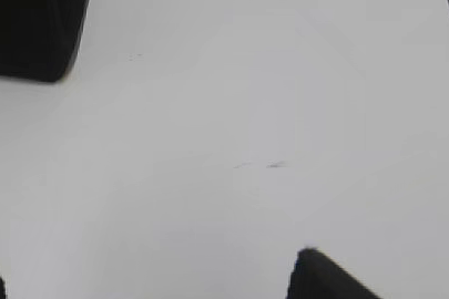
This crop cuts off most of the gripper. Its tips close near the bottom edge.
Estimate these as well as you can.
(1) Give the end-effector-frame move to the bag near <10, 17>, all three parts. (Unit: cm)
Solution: 8.8 cm left; 2.4 cm up; 28.0 cm forward
